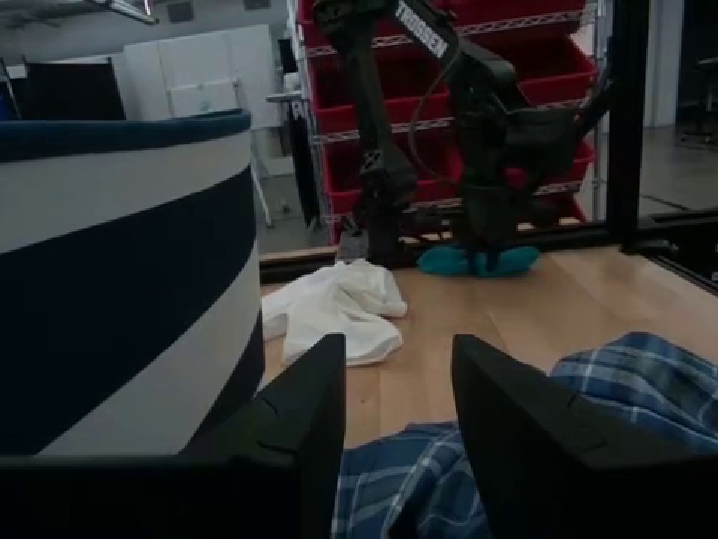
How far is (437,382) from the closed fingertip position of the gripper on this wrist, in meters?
0.355

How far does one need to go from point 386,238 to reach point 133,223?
60.1 cm

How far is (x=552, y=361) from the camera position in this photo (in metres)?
0.459

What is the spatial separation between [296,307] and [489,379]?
1.680ft

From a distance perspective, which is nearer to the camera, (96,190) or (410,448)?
(96,190)

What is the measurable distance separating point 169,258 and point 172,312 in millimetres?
24

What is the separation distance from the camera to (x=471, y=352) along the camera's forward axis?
9.6 centimetres

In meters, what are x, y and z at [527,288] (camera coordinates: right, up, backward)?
(0.225, -0.025, -0.645)

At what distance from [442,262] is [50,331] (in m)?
0.629

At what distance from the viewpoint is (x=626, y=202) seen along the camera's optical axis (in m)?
0.739

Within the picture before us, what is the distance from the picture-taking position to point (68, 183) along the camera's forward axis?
0.479 ft

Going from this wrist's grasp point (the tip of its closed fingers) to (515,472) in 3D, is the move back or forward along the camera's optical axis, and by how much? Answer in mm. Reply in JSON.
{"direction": "back", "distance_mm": 33}

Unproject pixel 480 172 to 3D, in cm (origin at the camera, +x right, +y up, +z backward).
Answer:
(15.8, 12.5, -62.7)

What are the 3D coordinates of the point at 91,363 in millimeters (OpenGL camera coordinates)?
(-90, -32, -163)

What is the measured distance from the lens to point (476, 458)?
92 millimetres

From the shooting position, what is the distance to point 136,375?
0.612ft

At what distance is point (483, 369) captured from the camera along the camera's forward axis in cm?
8.7

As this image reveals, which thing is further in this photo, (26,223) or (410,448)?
(410,448)

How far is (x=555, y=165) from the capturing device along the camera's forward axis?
0.573 metres

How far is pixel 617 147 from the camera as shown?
0.715 meters

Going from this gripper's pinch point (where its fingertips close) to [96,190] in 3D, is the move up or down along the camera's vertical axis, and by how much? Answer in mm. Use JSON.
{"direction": "up", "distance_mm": 46}

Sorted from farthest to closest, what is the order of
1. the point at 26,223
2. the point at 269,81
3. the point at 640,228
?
the point at 269,81 > the point at 640,228 > the point at 26,223

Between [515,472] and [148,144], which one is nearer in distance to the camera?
[515,472]

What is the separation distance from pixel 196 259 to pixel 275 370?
0.302 meters

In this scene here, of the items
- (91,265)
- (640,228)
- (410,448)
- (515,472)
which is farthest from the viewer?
(640,228)

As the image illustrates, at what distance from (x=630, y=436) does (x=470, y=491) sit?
13.6cm

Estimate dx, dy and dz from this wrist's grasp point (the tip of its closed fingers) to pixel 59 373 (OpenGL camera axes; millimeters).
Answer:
(-104, -12, -41)
